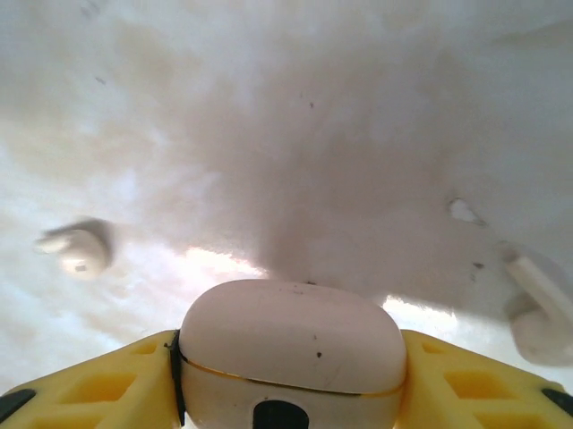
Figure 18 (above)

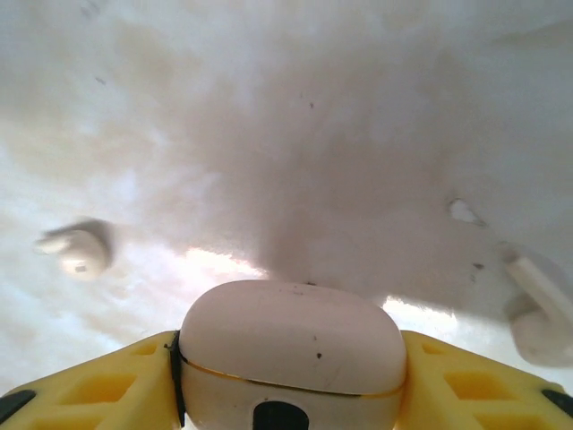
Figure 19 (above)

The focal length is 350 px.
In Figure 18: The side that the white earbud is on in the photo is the left.
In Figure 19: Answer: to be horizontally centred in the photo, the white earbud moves right.
